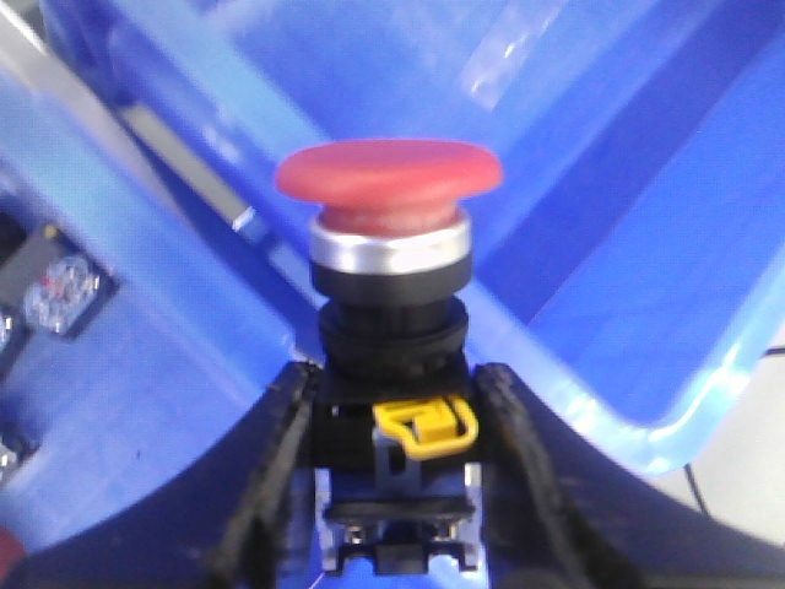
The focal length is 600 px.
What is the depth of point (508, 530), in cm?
9.1
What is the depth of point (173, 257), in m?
0.16
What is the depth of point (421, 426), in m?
0.10
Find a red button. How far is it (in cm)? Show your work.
Pixel: (380, 187)
Opposite edges: (277, 187), (494, 187)
Size in the image = 494 − 277 = 217 px
Physical size ≈ 3.7 cm
Depth = focal length × physical size / size in the image = 600 × 3.7 / 217 = 10.2 cm
